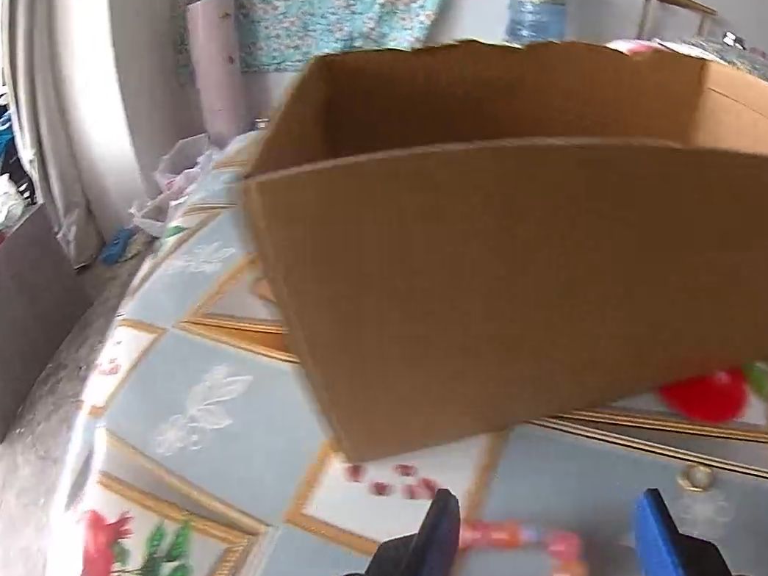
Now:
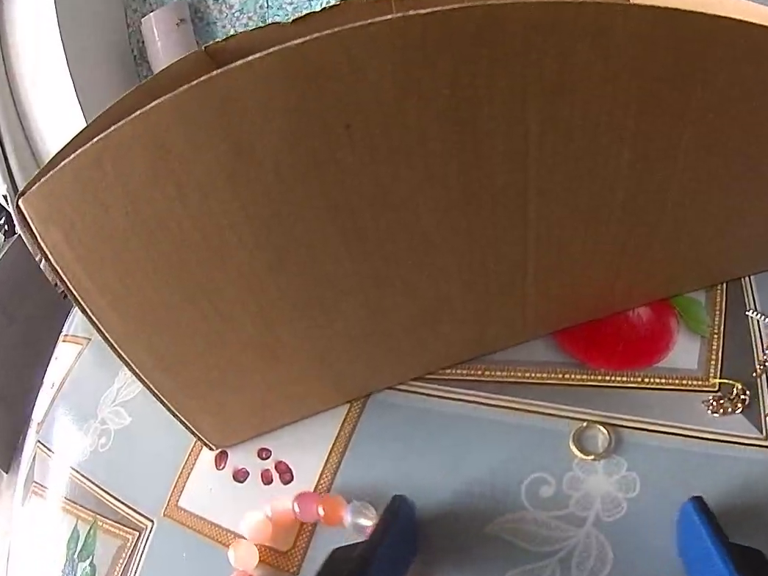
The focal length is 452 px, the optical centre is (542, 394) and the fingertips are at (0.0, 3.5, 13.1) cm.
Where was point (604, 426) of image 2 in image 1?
[703, 466]
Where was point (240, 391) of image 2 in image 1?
[391, 414]
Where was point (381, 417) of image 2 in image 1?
[524, 447]
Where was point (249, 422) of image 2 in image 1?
[394, 442]
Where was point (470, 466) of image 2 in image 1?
[603, 492]
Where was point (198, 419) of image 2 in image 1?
[352, 435]
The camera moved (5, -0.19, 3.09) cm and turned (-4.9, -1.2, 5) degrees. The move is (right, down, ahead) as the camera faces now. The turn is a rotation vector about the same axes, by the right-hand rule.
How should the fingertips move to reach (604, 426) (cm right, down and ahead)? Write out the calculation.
Match in image 1: (703, 466)
Lens distortion: too large to triangulate
Estimated depth ≈ 14.1 cm
Right of the camera = (x - centre x) × depth / focal length = (604 - 542) × 14.1 / 452 = 1.9 cm
Down from the camera = (y - centre y) × depth / focal length = (426 - 394) × 14.1 / 452 = 1.0 cm
Offset = (right, down, depth) - fingertips = (1.9, 1.0, 14.1) - (0.0, 3.5, 13.1) = (1.9, -2.5, 1.0) cm
Between the fingers? no
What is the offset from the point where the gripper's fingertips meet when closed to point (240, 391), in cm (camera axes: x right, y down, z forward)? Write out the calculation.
Match in image 1: (391, 414)
Lens distortion: too large to triangulate
Estimated depth ≈ 11.6 cm
Right of the camera ≈ -9.2 cm
Down from the camera ≈ -0.1 cm
Offset = (right, down, depth) - fingertips = (-9.2, -0.1, 11.6) - (0.0, 3.5, 13.1) = (-9.2, -3.6, -1.5) cm
Between the fingers? no
